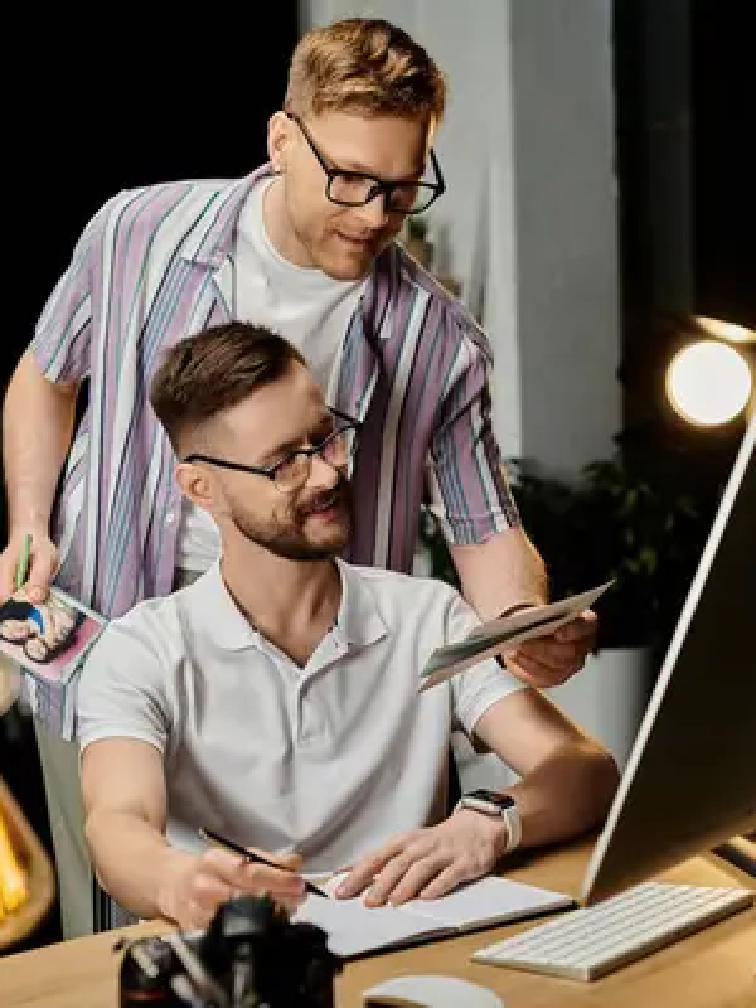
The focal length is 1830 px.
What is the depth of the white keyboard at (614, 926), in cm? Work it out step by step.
Opposite edges: (474, 959), (753, 893)
Physical size ≈ 23.7 cm
Apparent size = √((753 − 474)² + (959 − 893)²) = 287 px
Depth = focal length × physical size / apparent size = 1830 × 23.7 / 287 = 151.1 cm
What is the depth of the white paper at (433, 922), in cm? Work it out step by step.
Opposite edges: (304, 922), (569, 895)
Physical size ≈ 22.8 cm
Apparent size = √((569 − 304)² + (922 − 895)²) = 266 px
Depth = focal length × physical size / apparent size = 1830 × 22.8 / 266 = 156.9 cm
